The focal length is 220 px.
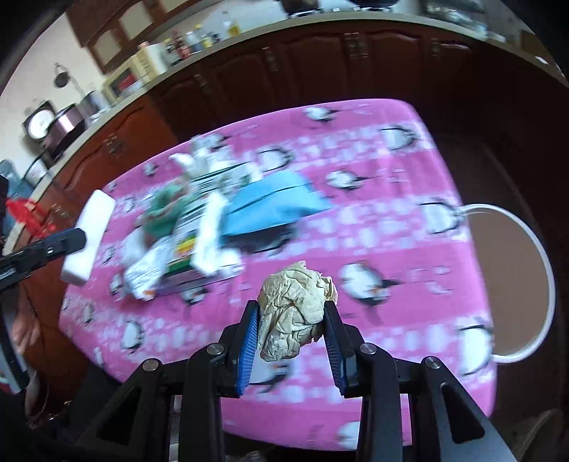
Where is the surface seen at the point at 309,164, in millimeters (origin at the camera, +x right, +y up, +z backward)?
(33, 127, -297)

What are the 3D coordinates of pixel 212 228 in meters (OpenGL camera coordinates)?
(-0.079, 0.026, -0.225)

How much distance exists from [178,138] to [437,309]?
1.602 meters

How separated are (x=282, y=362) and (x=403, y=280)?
12.8cm

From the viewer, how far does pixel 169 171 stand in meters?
0.398

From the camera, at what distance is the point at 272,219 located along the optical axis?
21.0 cm

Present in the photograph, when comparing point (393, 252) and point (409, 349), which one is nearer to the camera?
point (409, 349)

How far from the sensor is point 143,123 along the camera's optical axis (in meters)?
0.917

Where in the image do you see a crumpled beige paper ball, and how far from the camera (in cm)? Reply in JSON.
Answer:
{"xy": [297, 313], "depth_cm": 9.6}

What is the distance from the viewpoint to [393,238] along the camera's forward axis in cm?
19.9

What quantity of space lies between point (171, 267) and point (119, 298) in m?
0.180

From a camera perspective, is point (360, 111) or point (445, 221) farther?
point (360, 111)

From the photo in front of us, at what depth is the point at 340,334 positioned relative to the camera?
0.262 feet

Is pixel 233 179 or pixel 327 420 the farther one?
pixel 233 179

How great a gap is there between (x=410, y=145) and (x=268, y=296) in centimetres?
28.8

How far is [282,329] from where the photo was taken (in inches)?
3.73

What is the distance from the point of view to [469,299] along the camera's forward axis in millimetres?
142

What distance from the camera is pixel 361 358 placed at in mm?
69
